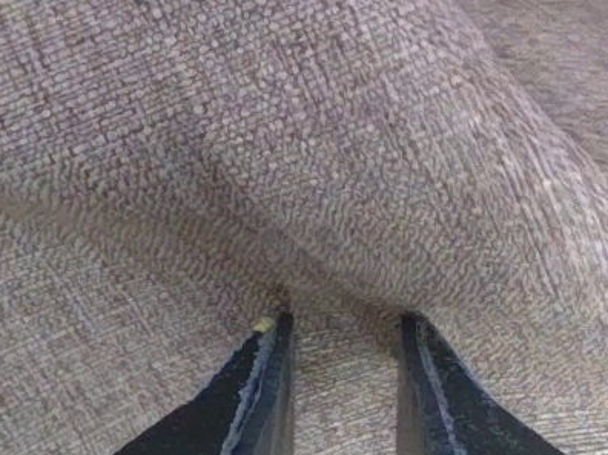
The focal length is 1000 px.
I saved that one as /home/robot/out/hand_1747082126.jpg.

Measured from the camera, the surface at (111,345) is 14.6 centimetres away.
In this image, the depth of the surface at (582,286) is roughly 13.6 centimetres.
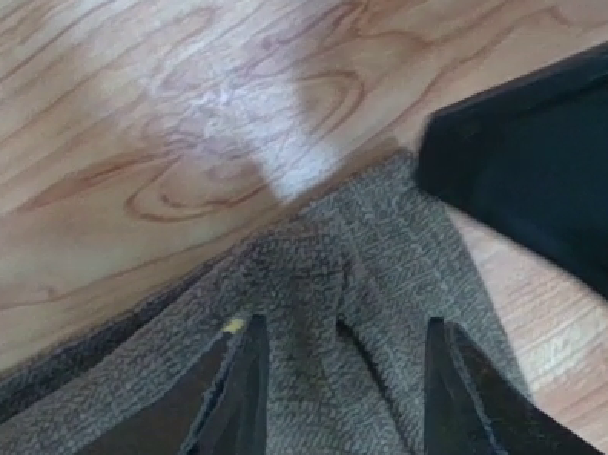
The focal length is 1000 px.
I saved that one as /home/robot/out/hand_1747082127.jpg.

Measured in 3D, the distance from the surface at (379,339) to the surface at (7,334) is 6.8 centimetres.
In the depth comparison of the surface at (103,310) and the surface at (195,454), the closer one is the surface at (195,454).
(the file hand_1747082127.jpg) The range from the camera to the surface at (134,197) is 17.2 centimetres.
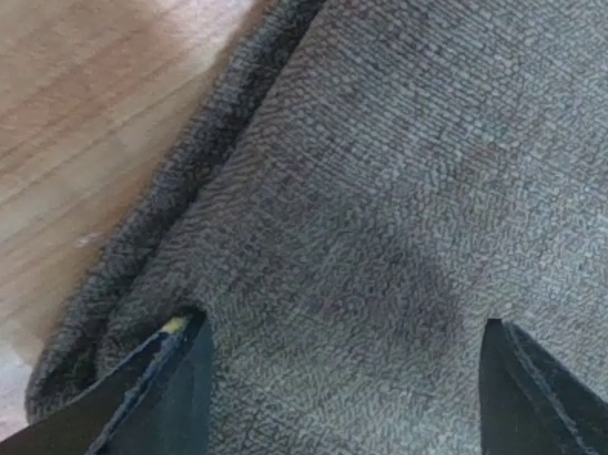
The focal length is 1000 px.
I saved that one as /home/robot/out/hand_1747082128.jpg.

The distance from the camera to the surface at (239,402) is 15.8 centimetres.
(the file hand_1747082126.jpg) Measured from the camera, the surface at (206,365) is 14.8 centimetres away.
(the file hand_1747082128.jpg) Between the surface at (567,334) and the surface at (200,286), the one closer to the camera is the surface at (200,286).
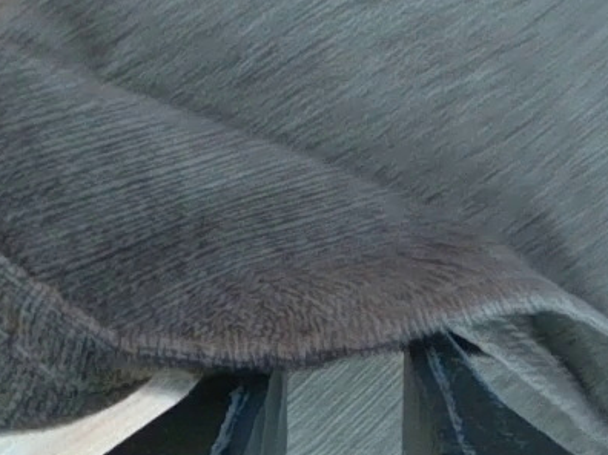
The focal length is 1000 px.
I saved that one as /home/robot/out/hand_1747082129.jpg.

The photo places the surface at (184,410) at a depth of 10.6 centimetres.
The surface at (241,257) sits 15.2 centimetres from the camera.
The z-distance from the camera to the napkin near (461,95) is 17.7 centimetres.
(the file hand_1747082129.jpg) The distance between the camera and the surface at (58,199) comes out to 14.2 centimetres.
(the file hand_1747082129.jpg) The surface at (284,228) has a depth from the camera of 15.8 centimetres.
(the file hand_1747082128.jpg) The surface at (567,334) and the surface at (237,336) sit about 6.3 centimetres from each other.
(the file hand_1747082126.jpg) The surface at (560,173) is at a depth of 13.3 centimetres.
